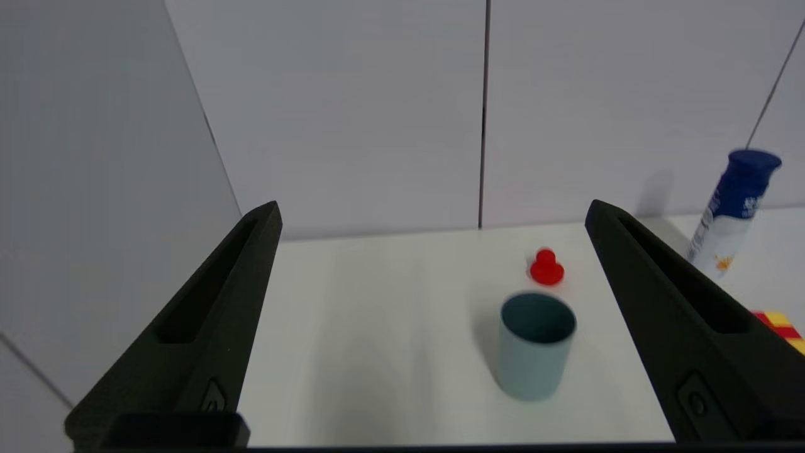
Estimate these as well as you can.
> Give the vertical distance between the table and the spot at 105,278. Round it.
It's 0.17 metres up.
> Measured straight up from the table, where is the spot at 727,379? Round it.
It's 0.34 metres up.
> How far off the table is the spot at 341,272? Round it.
It's 0.00 metres up.
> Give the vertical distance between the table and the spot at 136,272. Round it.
Its height is 0.15 metres.
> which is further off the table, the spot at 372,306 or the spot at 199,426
It's the spot at 199,426.
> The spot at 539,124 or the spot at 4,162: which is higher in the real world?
It's the spot at 4,162.
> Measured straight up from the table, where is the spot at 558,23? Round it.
Its height is 0.31 metres.
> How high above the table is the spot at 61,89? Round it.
Its height is 0.33 metres.
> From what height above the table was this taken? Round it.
It's 0.40 metres up.
